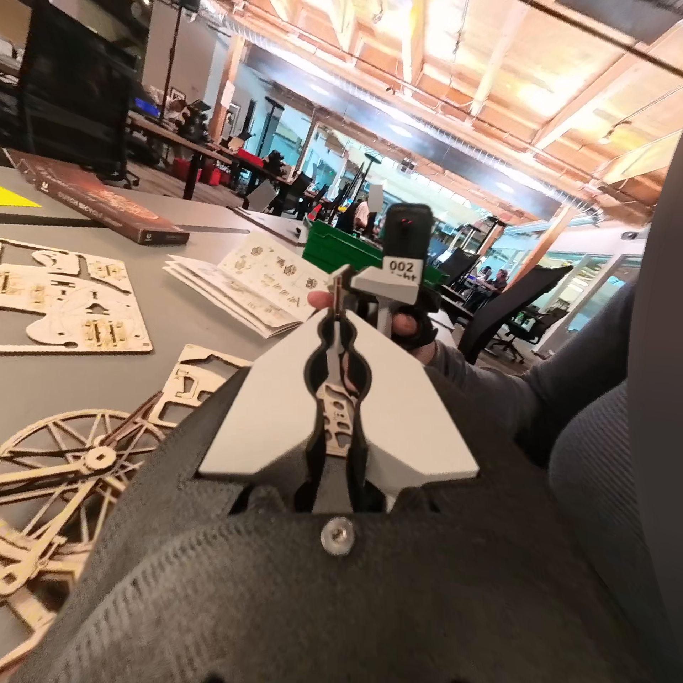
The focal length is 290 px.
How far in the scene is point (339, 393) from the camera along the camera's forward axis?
29.7 cm

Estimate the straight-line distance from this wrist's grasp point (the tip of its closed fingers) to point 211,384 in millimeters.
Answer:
132

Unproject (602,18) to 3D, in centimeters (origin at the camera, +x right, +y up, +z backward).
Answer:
(170.3, 211.0, -187.3)

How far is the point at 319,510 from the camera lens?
0.178m

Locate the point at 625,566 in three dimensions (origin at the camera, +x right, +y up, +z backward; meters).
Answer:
(0.173, -0.137, -0.175)

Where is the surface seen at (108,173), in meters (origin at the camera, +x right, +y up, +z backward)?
(-1.440, 1.038, -1.770)

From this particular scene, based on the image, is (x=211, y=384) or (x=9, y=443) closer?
(x=9, y=443)

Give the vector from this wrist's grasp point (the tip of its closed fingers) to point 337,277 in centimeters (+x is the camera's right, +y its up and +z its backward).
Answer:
(-0.3, 2.0, -0.3)

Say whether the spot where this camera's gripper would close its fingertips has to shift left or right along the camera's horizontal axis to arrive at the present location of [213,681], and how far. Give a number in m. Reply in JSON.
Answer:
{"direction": "left", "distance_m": 0.017}

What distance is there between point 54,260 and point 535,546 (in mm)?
383

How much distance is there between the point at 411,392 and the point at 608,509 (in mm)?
213

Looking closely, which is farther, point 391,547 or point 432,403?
point 432,403

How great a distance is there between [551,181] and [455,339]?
3687 mm

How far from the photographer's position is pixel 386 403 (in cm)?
8.2

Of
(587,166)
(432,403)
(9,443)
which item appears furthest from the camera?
(587,166)

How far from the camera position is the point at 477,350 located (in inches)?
48.03

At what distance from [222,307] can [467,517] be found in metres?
0.332

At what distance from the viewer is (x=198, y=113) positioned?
2806mm

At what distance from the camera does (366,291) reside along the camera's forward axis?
0.156m

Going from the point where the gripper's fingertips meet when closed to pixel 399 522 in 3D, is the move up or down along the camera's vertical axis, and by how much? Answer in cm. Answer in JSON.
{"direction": "down", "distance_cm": 4.8}

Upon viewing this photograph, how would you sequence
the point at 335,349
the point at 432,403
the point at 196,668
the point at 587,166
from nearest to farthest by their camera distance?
the point at 196,668, the point at 432,403, the point at 335,349, the point at 587,166

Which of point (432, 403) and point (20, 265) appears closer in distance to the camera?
point (432, 403)

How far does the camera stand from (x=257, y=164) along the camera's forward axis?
4.235m

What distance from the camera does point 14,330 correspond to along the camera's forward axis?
18.5 cm

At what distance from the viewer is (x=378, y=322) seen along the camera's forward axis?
18.8cm

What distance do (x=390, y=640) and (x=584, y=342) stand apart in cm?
37.0
